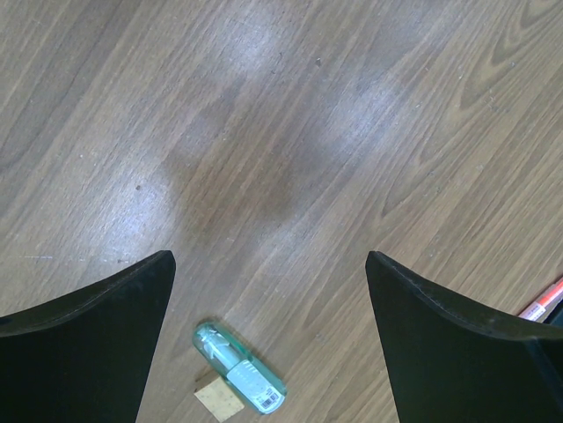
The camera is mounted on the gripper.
pixel (212, 209) distance from pixel (369, 236) (centimetres) = 11.1
pixel (391, 397) depth (centimetres) = 28.4
pixel (212, 209) z-depth (centimetres) = 22.2
more remote of pixel (382, 306) and pixel (259, 316) = pixel (259, 316)
dist pixel (391, 397) to pixel (382, 306) (centimetres) = 20.2
pixel (436, 325) / pixel (259, 316) distance (centimetres) = 17.7
